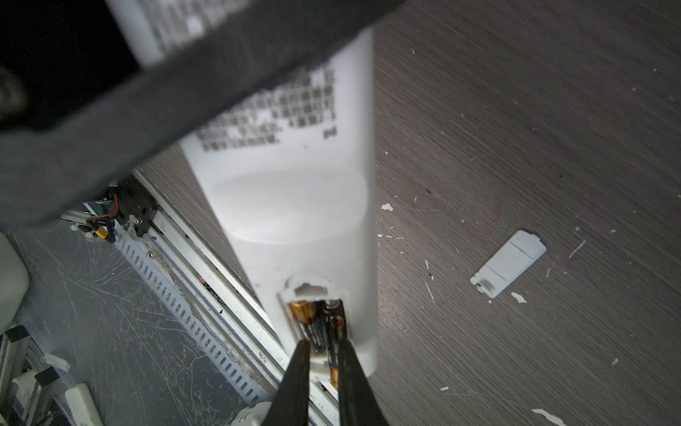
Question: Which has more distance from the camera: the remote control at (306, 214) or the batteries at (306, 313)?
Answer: the batteries

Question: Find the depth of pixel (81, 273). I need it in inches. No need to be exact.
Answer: about 17 inches

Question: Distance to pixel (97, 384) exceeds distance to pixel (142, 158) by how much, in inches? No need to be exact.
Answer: about 17 inches

